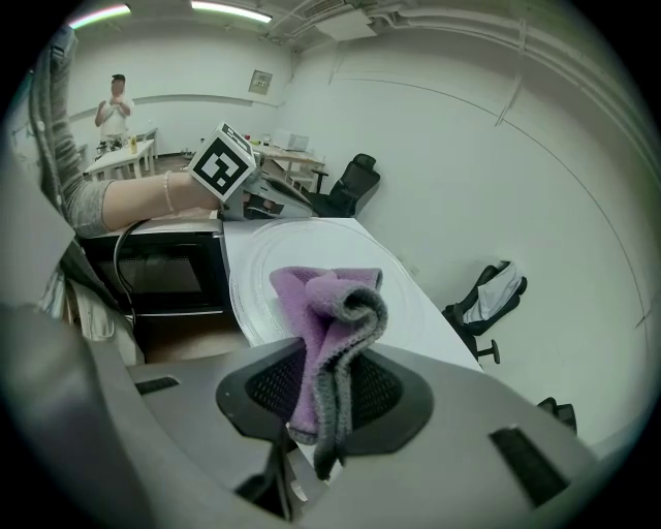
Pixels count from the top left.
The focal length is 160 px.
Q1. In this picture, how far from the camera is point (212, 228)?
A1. Its depth is about 0.19 metres.

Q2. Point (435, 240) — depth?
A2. Estimated at 1.45 metres.

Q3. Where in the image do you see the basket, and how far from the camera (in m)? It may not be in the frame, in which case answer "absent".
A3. absent

